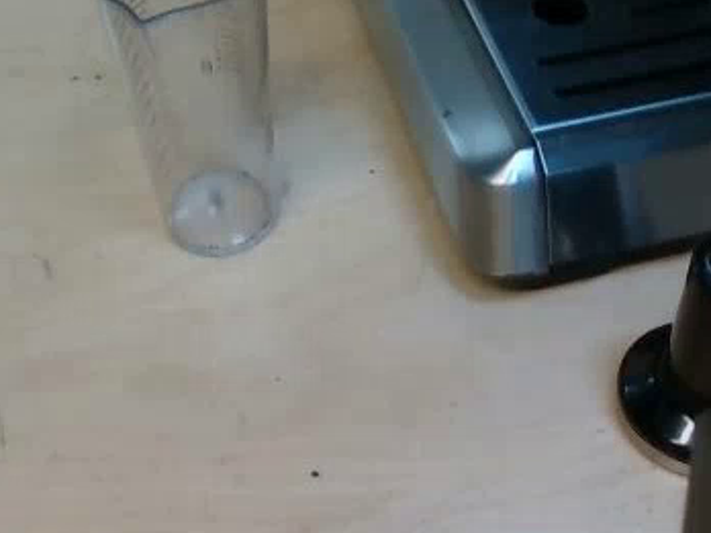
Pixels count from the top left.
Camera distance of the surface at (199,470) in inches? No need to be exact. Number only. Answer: 15
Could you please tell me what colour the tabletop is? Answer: Light beige
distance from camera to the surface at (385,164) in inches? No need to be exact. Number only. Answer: 18
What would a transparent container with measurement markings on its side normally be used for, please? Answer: It is normally used for holding and measuring liquids.
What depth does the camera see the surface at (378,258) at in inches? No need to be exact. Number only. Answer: 17
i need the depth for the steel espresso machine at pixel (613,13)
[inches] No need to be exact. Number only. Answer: 16
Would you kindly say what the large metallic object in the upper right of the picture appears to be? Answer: The base of an espresso machine
